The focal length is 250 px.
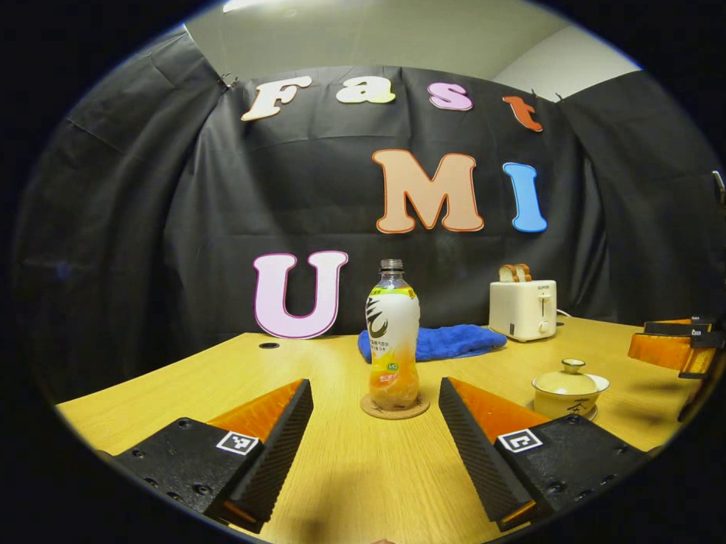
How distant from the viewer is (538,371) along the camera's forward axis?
299 mm

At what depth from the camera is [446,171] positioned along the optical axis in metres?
0.683

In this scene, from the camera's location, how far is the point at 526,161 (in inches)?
27.95

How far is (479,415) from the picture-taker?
8.8cm

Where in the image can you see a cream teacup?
(569,391)

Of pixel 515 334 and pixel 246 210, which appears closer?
pixel 515 334

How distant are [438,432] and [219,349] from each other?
566mm

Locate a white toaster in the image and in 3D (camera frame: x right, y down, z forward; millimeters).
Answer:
(524,307), at (360, 90, 465)

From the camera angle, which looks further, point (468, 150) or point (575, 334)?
point (468, 150)

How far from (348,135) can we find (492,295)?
0.720 meters

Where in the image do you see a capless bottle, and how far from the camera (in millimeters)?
(392,340), 252 millimeters

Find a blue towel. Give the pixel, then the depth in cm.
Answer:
[433,341], 50.2 cm

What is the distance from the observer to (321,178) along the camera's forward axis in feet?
2.306

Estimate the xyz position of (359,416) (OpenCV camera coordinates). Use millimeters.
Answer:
(-6, 202, 257)

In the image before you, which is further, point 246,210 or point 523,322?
point 246,210

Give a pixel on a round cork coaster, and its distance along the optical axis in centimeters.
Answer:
(394, 408), 25.8 centimeters

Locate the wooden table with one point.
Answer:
(360, 471)

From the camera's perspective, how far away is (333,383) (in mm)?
367

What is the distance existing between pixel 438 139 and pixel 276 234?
0.637 metres

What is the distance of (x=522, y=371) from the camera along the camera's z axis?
318 millimetres

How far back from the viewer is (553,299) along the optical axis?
1.475ft

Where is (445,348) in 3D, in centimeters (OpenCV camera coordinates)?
(16.8, 17.9, 46.6)

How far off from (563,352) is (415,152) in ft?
2.449
